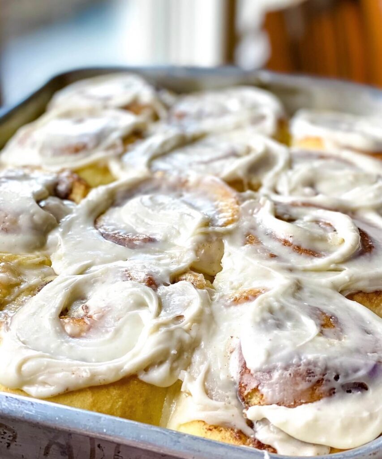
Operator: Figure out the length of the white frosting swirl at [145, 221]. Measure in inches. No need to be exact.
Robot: 3 inches.
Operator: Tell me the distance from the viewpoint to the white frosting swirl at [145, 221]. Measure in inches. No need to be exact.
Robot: 14 inches.
